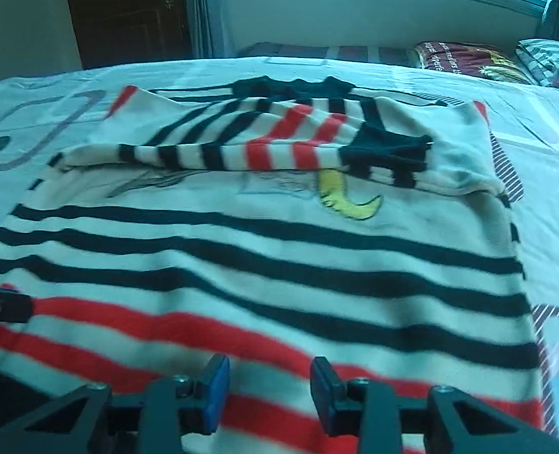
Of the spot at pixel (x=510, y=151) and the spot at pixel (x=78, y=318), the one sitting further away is the spot at pixel (x=510, y=151).
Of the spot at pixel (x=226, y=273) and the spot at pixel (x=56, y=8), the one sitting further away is the spot at pixel (x=56, y=8).
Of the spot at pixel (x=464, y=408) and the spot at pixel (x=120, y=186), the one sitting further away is the spot at pixel (x=120, y=186).
